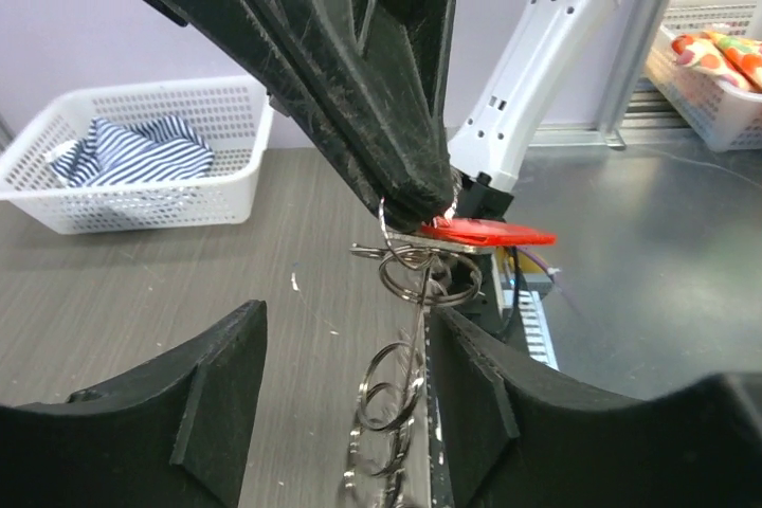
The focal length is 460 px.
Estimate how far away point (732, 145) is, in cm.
64.0
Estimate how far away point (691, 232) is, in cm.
55.7
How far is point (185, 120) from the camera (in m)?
0.727
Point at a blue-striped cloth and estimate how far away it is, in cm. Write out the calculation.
Position in the image: (157, 150)
Endpoints: (64, 154), (206, 144)
Size in pixels = √((206 - 64)² + (154 - 144)²) = 142 px
True size ≈ 20.3 cm
Depth = focal length × true size / size in pixels = 460 × 20.3 / 142 = 65.8 cm
